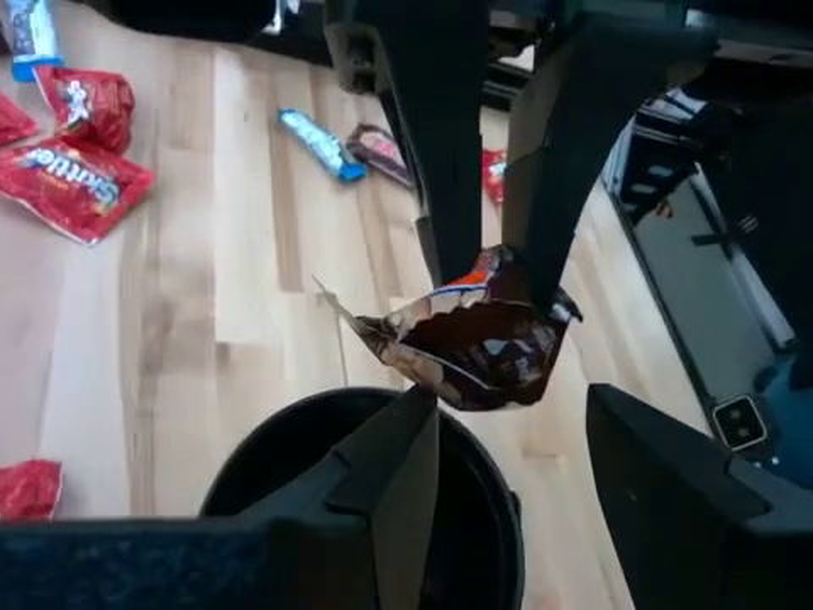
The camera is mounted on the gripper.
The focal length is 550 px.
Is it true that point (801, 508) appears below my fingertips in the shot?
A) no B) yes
B
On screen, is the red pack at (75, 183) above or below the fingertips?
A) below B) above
B
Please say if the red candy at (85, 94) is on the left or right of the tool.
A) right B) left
B
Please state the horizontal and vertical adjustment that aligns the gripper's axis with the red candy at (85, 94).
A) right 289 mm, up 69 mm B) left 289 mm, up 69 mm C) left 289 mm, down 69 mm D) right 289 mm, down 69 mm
B
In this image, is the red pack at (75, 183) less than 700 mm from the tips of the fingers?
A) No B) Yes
B
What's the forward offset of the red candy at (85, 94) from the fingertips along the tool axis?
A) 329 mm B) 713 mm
A
